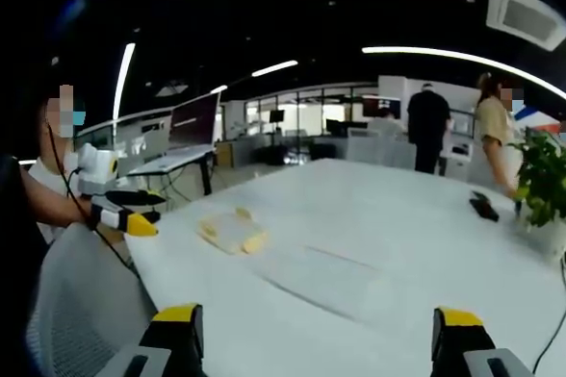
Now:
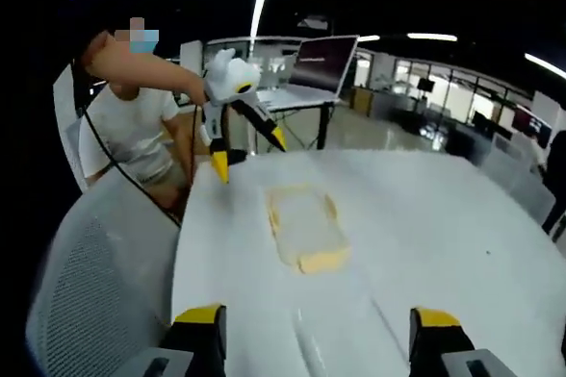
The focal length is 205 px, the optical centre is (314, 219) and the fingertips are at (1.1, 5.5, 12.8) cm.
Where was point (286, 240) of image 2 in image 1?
[225, 242]
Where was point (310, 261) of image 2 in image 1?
[250, 243]
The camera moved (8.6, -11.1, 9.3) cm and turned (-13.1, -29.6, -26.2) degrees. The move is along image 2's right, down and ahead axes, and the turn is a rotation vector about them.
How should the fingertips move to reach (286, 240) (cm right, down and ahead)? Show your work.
In image 1: (225, 242)
Lens distortion: small
Without the rotation = (225, 242) rotated by (13.1, 29.6, 26.2) degrees = (342, 180)
Parallax in y = 180 - 240 = -60 px
Pixels from centre = 180 - 219 = -39 px
Depth = (focal length * move down - pixels from centre * move ahead) / parallax = (205 * (-11.1) - (-39) * 9.3) / (-60) = (-2275.5 - (-362.7)) / (-60) = -1912.8 / (-60) = 31.9 cm
Right of the camera: about -4.5 cm
Down from the camera: about 3.4 cm
Offset = (right, down, depth) - fingertips = (-4.5, 3.4, 31.9) - (1.1, 5.5, 12.8) = (-5.6, -2.1, 19.1) cm
Would closing now pinch that exact spot? no
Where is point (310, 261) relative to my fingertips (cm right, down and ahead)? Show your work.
In image 1: (250, 243)
Lens distortion: small
Without the rotation = (250, 243) rotated by (13.1, 29.6, 26.2) degrees = (362, 190)
Parallax in y = 190 - 261 = -71 px
Pixels from centre = 190 - 219 = -29 px
Depth = (focal length * move down - pixels from centre * move ahead) / parallax = (205 * (-11.1) - (-29) * 9.3) / (-71) = (-2275.5 - (-269.7)) / (-71) = -2005.8 / (-71) = 28.3 cm
Right of the camera = (x - centre x) * depth / focal length = (310 - 314) * 28.3 / 205 = -0.6 cm
Down from the camera = (y - centre y) * depth / focal length = (261 - 219) * 28.3 / 205 = 5.8 cm
Offset = (right, down, depth) - fingertips = (-0.6, 5.8, 28.3) - (1.1, 5.5, 12.8) = (-1.7, 0.3, 15.5) cm
Would closing now pinch that exact spot? no
